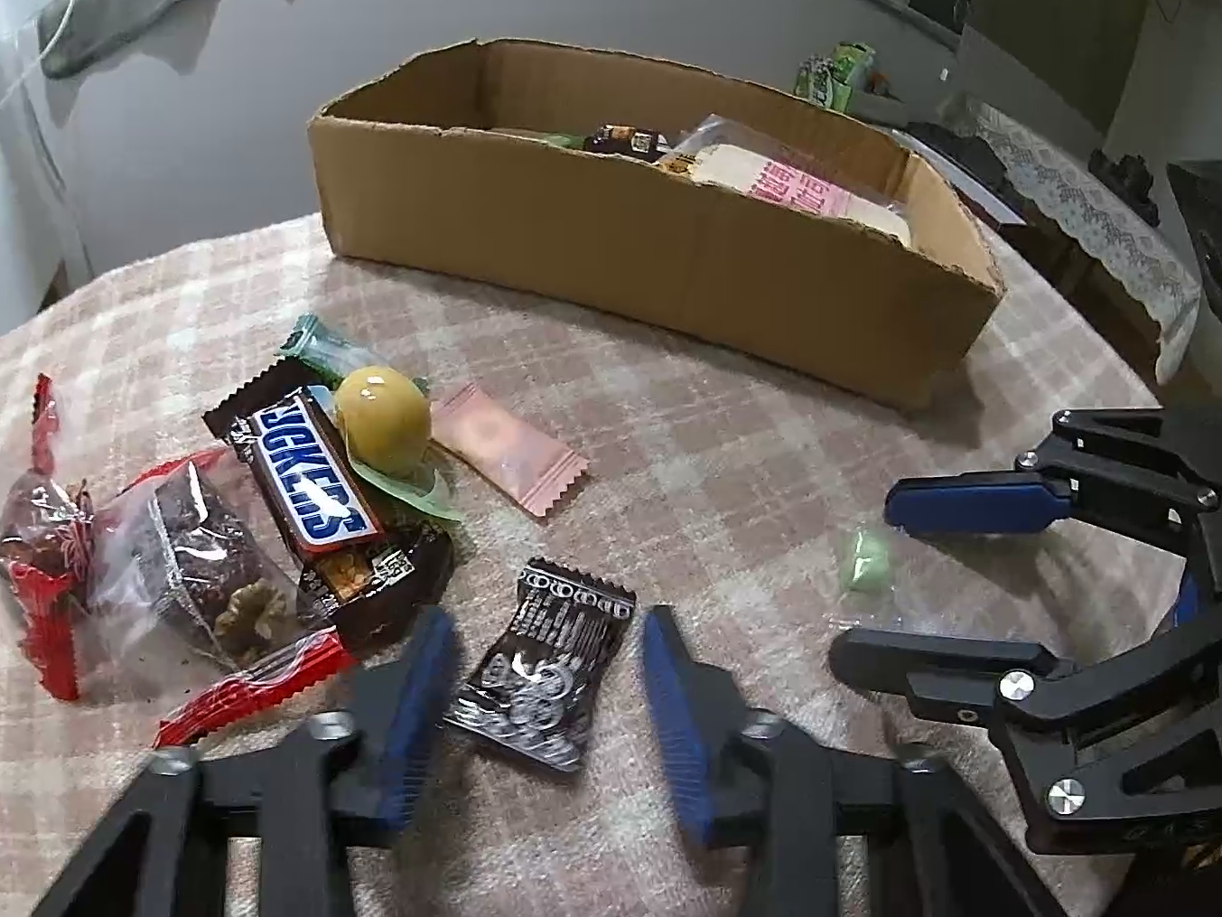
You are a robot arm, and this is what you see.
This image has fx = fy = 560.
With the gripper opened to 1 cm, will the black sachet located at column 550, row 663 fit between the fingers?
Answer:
No.
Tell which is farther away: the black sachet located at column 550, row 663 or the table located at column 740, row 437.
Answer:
The table.
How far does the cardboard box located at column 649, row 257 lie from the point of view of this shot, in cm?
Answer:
16.6 cm.
